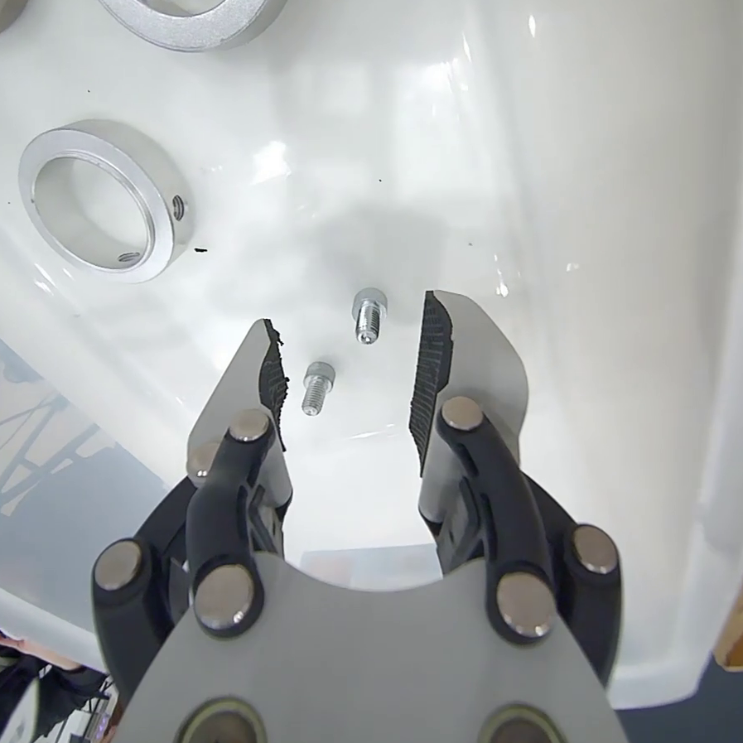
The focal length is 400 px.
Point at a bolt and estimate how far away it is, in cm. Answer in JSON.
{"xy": [320, 374], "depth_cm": 16.5}
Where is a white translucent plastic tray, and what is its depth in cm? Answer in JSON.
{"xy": [622, 128], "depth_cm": 10.1}
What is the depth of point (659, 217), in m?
0.11
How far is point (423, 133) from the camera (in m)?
0.11
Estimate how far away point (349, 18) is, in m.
0.09
